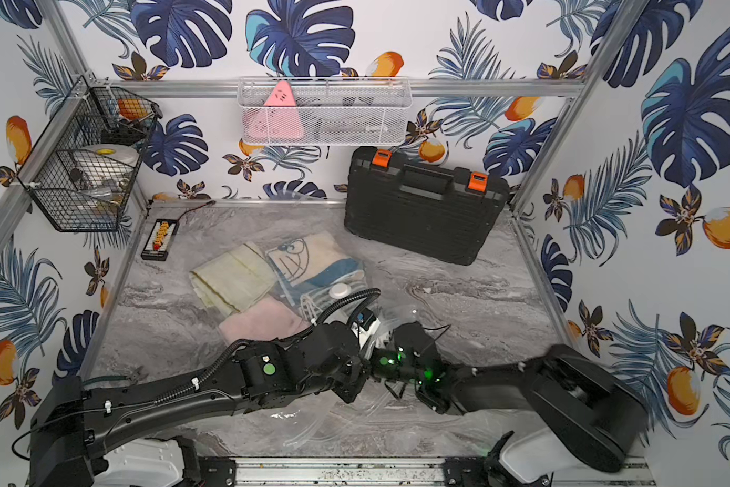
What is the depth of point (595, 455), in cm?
45.1
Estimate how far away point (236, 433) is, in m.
0.821
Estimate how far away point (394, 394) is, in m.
0.761
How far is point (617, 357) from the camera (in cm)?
86.3
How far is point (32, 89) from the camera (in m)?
0.787
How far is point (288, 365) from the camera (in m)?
0.553
